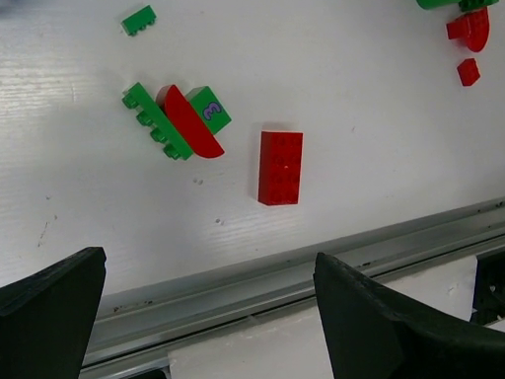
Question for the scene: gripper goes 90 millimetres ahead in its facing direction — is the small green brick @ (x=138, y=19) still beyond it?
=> yep
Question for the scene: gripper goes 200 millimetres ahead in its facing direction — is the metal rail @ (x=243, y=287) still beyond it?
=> nope
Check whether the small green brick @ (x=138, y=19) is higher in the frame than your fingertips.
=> yep
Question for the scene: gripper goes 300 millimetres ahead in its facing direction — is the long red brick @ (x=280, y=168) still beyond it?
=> nope
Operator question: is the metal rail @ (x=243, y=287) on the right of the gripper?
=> yep
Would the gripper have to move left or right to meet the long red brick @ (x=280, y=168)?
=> right
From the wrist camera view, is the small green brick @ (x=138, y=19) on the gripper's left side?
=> yep
